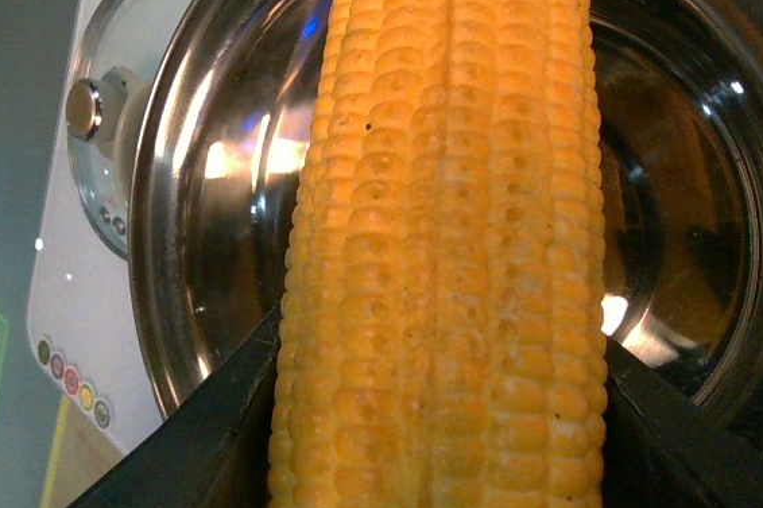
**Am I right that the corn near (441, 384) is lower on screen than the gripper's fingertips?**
yes

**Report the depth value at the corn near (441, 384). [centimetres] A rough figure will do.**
around 6 cm

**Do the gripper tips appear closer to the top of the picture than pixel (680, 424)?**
yes

